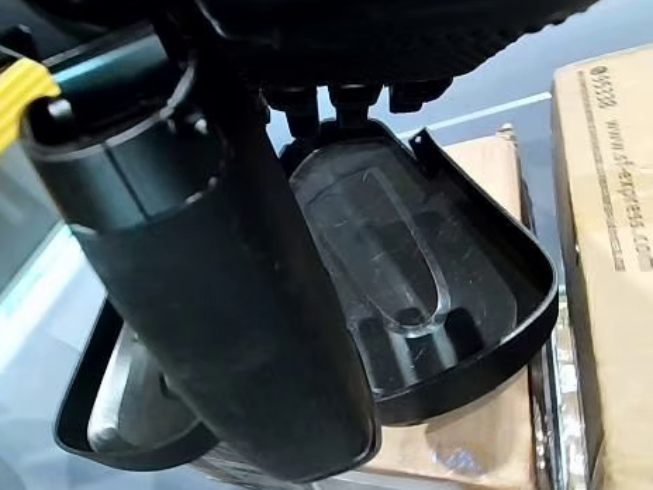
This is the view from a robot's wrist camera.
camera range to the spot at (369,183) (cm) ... 32.9
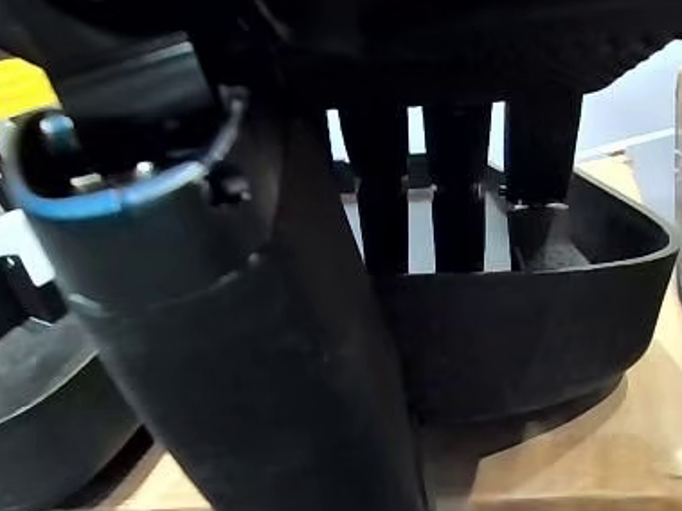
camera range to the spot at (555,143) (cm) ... 9.7
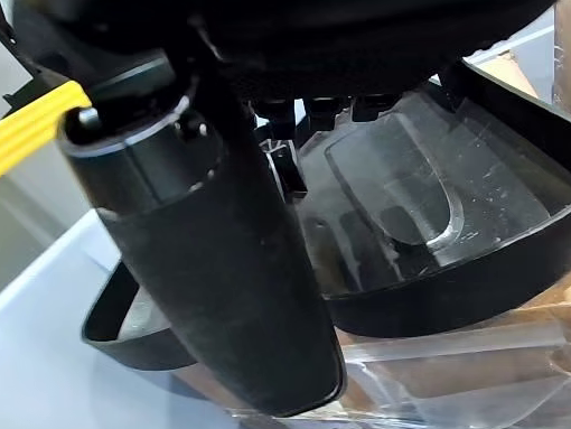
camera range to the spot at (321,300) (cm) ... 9.0
